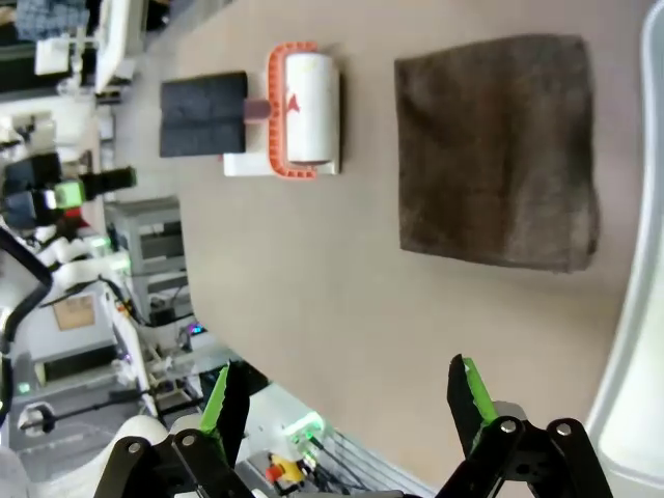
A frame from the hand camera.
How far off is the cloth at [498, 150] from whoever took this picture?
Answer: Roughly 24.4 cm from the viewpoint.
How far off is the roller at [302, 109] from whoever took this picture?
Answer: Roughly 32.9 cm from the viewpoint.
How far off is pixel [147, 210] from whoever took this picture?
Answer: Roughly 205.1 cm from the viewpoint.
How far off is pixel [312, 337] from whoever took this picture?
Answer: Roughly 47.3 cm from the viewpoint.
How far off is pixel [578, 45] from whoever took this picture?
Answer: Roughly 18.0 cm from the viewpoint.
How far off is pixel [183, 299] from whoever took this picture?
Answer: Roughly 206.1 cm from the viewpoint.
